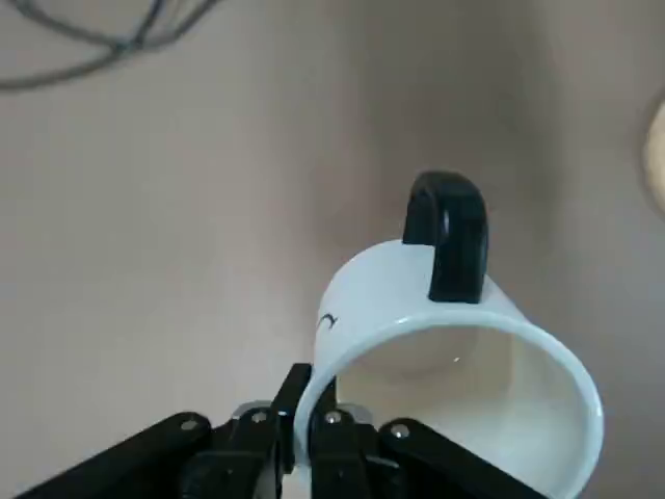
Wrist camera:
The scene depth at the mug @ x=457, y=343 is 197mm.
Comparing the spot at pixel x=557, y=187 with the spot at pixel x=326, y=390, the nearer to the camera is the spot at pixel x=326, y=390.
The estimated depth of the spot at pixel x=638, y=236 from the camera is 348mm.
